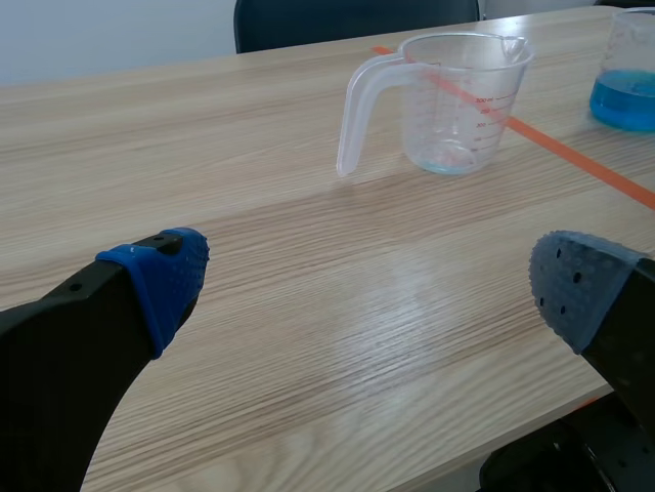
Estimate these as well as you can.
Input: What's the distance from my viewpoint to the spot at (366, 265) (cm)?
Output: The camera is 25cm from the spot at (366, 265).
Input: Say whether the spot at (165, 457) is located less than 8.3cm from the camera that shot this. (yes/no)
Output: No.
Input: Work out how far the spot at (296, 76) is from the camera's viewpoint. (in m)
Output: Approximately 0.52m.
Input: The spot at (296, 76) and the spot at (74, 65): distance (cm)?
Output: Roughly 59cm.
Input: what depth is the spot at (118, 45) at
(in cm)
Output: Roughly 82cm from the viewpoint.
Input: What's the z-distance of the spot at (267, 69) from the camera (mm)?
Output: About 542mm from the camera.
